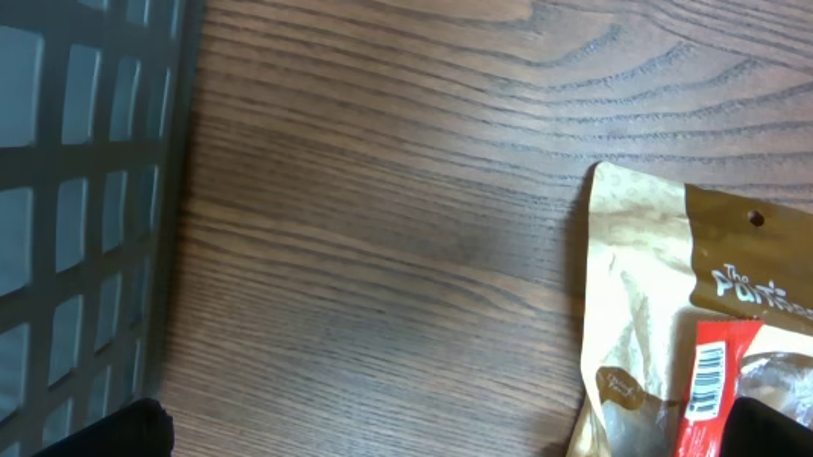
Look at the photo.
end effector proximity winner the grey basket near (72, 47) vs the packet near (704, 254) ... The grey basket.
